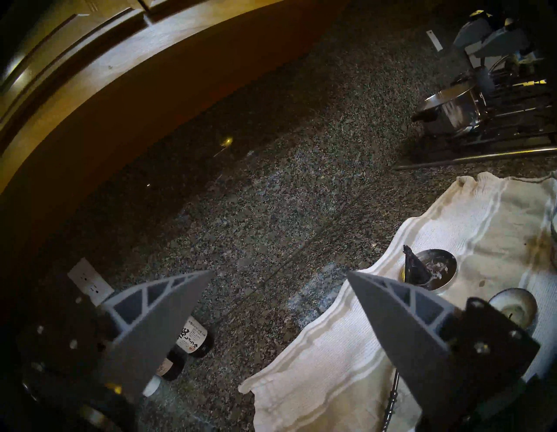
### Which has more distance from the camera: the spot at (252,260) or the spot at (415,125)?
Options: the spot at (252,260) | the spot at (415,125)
the spot at (415,125)

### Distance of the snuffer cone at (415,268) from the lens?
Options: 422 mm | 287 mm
287 mm

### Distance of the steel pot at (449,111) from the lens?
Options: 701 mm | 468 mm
468 mm

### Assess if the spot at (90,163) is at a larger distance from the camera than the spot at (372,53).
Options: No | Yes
No

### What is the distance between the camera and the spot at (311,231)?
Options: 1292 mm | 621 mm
621 mm

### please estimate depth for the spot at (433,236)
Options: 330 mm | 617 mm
330 mm

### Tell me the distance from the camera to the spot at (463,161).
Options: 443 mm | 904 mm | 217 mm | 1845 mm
443 mm

